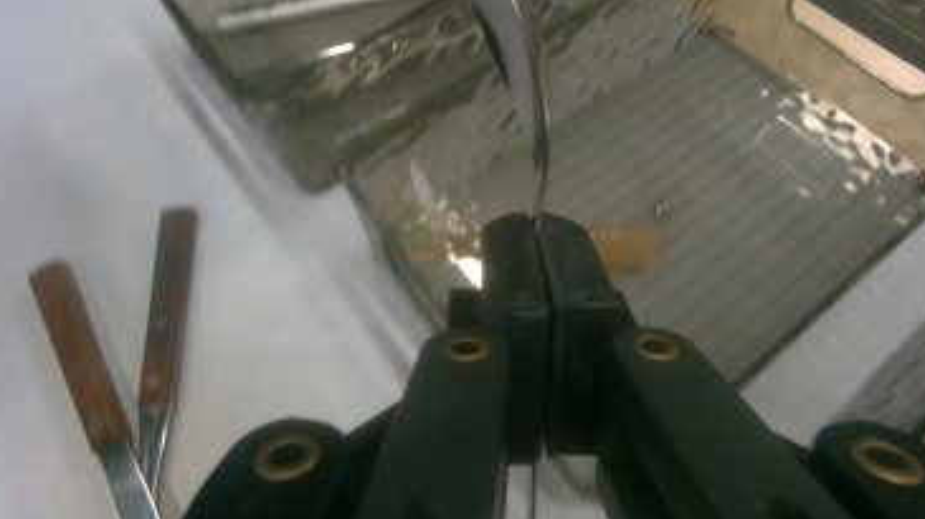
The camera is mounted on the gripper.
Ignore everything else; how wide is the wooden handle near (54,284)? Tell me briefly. Maybe 0.017 meters.
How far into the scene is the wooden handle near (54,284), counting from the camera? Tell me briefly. It's 0.253 meters away.
